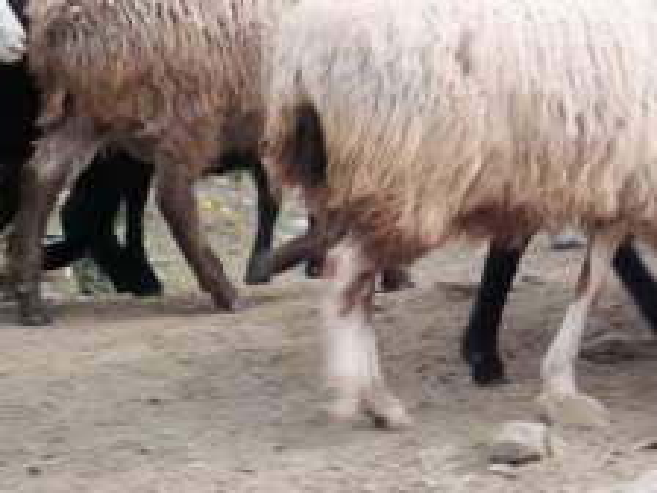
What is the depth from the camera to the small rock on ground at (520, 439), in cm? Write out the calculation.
Edge pixels: (487, 442), (554, 442)
Real size across the view ≈ 18.2 cm
Size in the image = 554 - 487 = 67 px
Focal length ≈ 4630 px
Depth = focal length · real size / size in the image = 4630 · 18.2 / 67 = 1257.7 cm
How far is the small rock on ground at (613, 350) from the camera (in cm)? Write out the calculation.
Edge pixels: (581, 347), (656, 346)
Real size across the view ≈ 24.7 cm
Size in the image = √((656 - 581)² + (347 - 346)²) = 75 px
Depth = focal length · real size / size in the image = 4630 · 24.7 / 75 = 1524.8 cm
